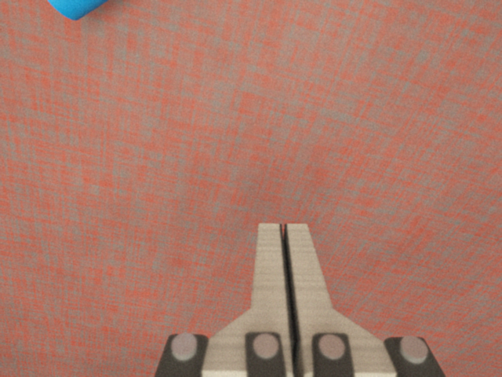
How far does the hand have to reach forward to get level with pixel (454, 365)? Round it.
7 cm
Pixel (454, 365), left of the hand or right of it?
right
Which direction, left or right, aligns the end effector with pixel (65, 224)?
left
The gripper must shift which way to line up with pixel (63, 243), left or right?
left
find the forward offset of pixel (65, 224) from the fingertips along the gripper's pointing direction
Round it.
7 cm
